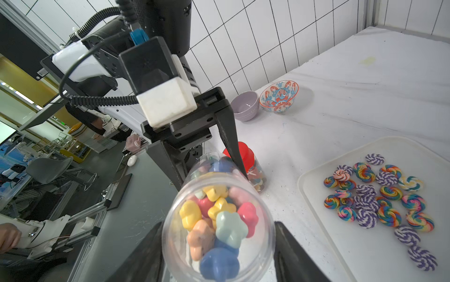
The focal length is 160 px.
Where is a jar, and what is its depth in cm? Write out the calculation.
Location: (219, 227)
Edges: (166, 217), (271, 217)
Size in pixels = 271 - 166 = 105 px
Physical size ≈ 5.6 cm
Depth = focal length · physical size / size in pixels = 160 · 5.6 / 105 = 8.5 cm
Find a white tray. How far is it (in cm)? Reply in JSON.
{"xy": [372, 256], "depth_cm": 24.2}
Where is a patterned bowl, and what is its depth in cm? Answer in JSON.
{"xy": [277, 97], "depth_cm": 55.7}
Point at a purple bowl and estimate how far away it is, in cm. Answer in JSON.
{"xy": [239, 104], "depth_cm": 60.3}
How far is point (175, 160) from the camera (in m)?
0.183
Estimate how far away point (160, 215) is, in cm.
52.3
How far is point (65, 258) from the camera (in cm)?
70.5
